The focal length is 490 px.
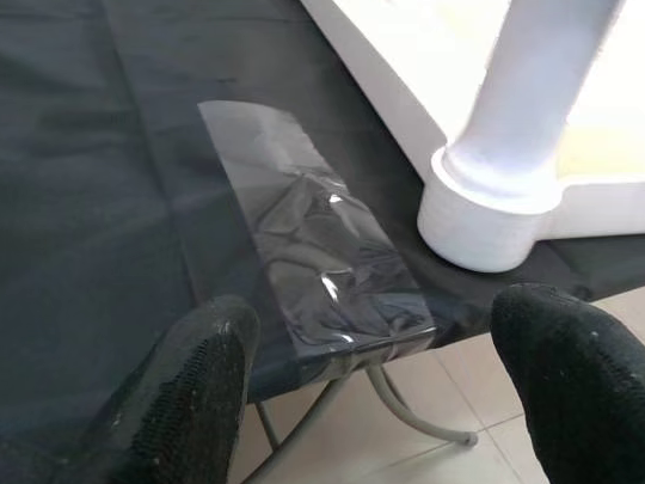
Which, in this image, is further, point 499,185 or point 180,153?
point 180,153

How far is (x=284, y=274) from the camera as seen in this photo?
0.636 feet

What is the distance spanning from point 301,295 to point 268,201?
5.8 cm

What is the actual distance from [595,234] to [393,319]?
12.7 cm

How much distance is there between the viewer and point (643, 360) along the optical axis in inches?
2.59

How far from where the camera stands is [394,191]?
24.5cm

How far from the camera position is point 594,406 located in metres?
0.067

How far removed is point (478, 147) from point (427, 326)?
75 millimetres

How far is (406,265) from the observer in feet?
0.676

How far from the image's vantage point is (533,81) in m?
0.169

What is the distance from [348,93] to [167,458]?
291 millimetres

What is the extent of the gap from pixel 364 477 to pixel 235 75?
724mm

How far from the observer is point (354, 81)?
0.336 m

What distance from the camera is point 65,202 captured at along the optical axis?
211mm

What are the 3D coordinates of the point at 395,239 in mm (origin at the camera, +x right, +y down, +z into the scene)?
(33, -1, 218)

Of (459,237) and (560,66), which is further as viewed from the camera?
(459,237)

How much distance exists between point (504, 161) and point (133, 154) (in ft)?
0.571

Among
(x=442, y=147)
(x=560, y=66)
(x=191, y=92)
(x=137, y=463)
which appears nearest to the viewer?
(x=137, y=463)

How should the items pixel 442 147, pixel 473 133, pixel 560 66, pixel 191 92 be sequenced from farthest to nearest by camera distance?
1. pixel 191 92
2. pixel 442 147
3. pixel 473 133
4. pixel 560 66

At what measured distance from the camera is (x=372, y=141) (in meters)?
0.280

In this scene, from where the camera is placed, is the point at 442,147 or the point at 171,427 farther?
the point at 442,147

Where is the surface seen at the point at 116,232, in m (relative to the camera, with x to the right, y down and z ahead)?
(-0.085, -0.004, 0.202)

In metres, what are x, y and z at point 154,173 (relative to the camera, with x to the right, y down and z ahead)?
(-0.079, -0.032, 0.233)
